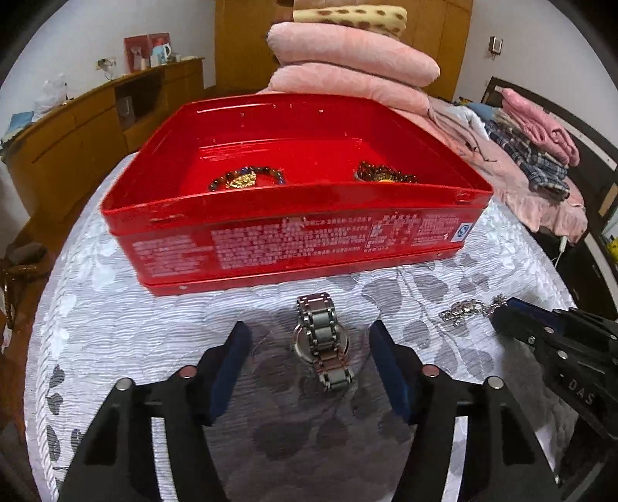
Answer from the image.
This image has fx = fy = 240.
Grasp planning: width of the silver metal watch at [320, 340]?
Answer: 0.029m
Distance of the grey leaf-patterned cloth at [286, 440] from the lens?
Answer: 0.087m
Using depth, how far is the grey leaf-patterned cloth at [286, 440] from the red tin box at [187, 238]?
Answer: 0.105m
